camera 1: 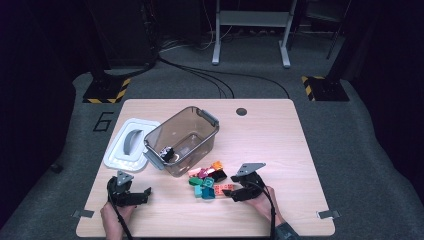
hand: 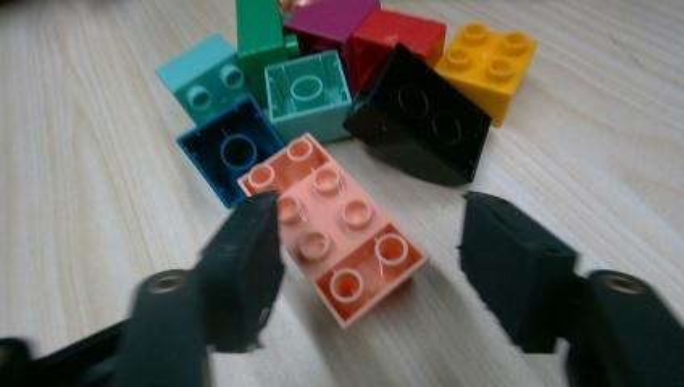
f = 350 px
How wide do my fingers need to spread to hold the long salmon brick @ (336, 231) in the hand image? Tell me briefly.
Close to 3.0 cm.

